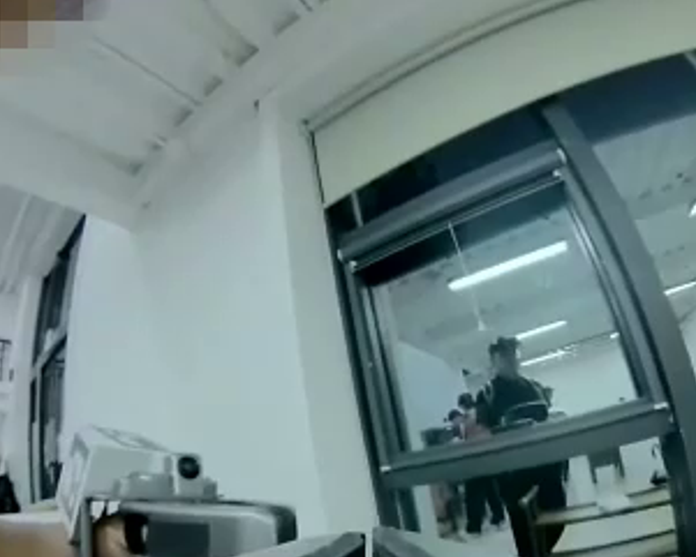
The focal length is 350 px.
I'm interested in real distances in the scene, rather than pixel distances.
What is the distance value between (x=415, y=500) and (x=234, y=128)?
5.900ft

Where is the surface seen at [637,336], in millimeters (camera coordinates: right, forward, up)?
(744, 732, -114)

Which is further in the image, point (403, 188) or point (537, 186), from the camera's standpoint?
point (403, 188)

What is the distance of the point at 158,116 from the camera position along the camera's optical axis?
1.728 metres

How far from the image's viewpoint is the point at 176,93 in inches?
64.67

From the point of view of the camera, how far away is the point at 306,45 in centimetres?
145.3

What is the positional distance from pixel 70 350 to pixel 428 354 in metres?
2.581

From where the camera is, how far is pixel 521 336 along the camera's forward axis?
1.011 meters

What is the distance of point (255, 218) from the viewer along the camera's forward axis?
4.174ft

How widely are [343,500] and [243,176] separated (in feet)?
4.098

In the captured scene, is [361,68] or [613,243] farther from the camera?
[361,68]

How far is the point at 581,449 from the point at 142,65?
7.377ft

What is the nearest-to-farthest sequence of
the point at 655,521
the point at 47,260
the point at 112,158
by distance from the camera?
the point at 655,521, the point at 112,158, the point at 47,260

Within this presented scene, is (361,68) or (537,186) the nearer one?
(537,186)

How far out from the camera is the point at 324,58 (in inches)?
54.80

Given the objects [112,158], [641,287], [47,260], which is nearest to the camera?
[641,287]

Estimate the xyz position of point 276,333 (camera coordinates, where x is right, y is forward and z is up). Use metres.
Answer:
(-0.215, 1.026, -0.161)

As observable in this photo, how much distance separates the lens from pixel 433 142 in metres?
1.222

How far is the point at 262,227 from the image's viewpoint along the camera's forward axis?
4.046 feet

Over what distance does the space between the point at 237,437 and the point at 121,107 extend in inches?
67.66

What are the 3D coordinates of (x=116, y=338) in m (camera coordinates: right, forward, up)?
(-1.267, 1.708, -0.277)

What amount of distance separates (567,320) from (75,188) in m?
2.316

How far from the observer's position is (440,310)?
3.931ft
